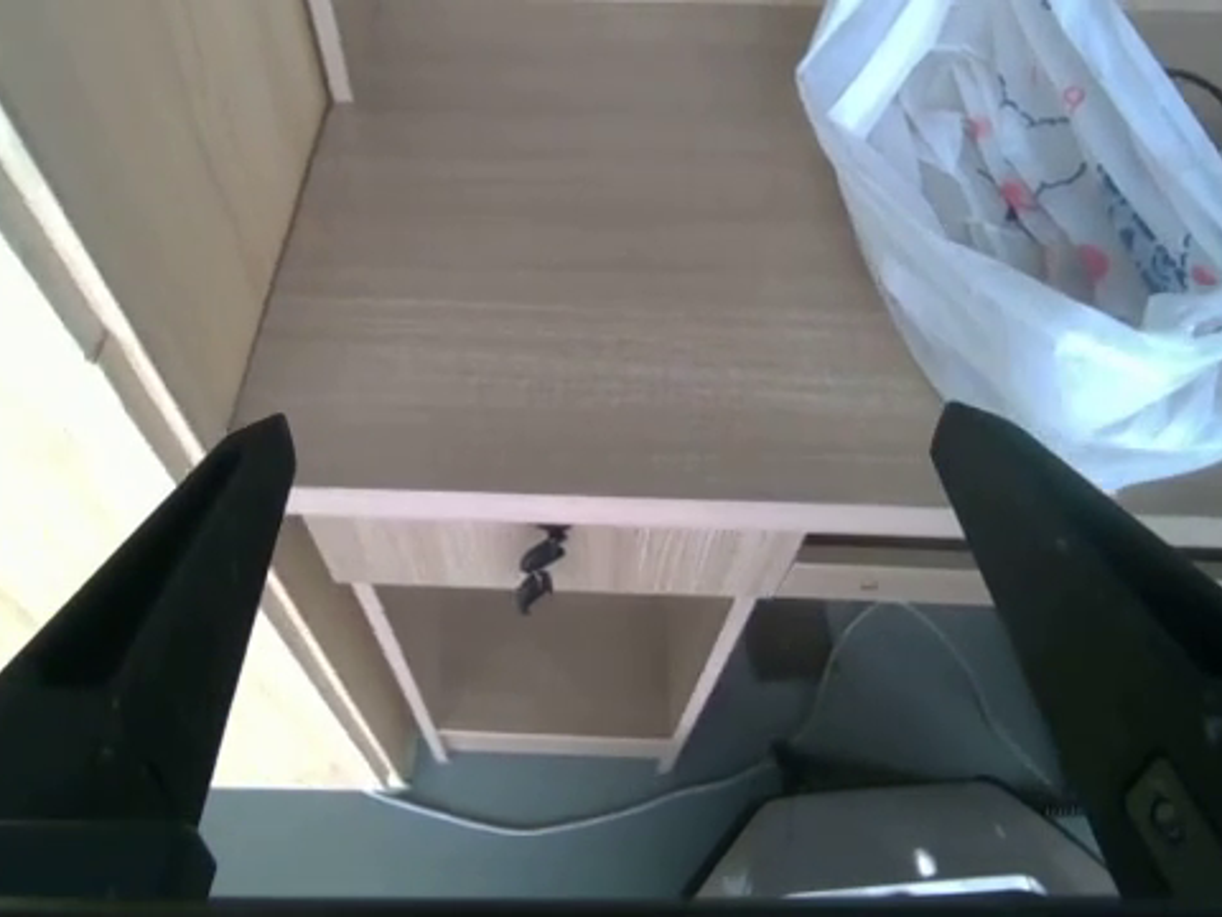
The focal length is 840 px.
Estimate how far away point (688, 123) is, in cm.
60.0
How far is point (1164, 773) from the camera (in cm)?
8.3
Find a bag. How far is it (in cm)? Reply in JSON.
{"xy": [1042, 230], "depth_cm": 52.4}
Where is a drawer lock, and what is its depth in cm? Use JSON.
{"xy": [538, 566], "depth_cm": 46.9}
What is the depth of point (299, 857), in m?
1.008
